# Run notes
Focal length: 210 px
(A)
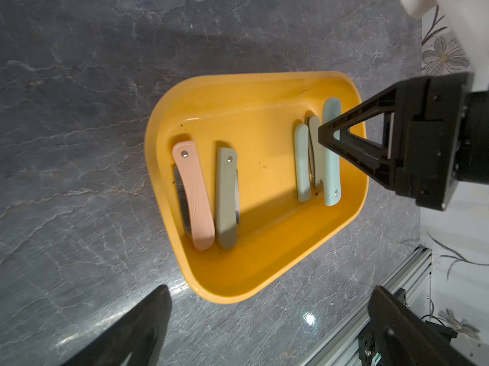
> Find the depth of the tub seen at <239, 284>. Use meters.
0.18 metres
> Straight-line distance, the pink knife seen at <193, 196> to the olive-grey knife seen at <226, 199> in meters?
0.03 metres
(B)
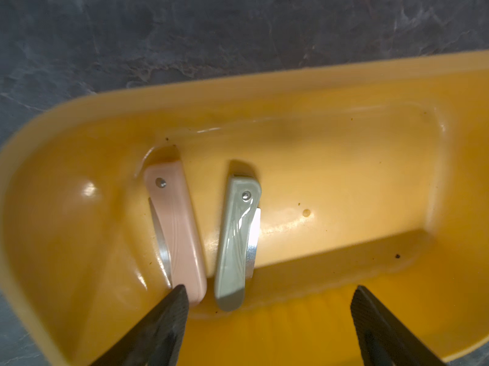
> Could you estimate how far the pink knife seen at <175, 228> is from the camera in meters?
0.13 metres
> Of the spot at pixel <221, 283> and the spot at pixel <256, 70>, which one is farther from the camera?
the spot at pixel <221, 283>
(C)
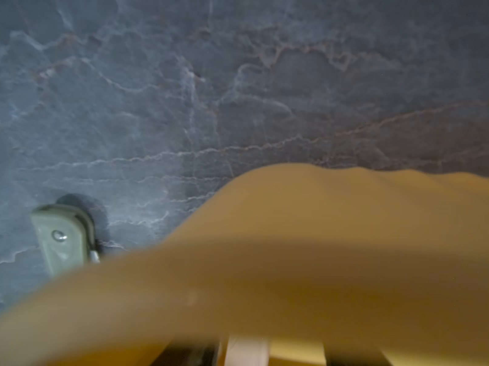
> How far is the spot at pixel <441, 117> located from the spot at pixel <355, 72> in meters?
0.03 metres
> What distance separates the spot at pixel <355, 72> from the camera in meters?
0.06 metres
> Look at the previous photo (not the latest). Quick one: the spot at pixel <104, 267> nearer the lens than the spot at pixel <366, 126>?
yes
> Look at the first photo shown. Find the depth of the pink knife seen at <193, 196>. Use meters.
0.20 metres
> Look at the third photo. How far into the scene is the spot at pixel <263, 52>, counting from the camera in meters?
0.06 metres
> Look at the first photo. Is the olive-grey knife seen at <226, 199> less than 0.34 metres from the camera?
yes
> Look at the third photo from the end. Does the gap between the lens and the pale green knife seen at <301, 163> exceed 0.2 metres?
yes
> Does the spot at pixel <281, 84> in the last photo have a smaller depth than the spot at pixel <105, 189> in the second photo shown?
yes
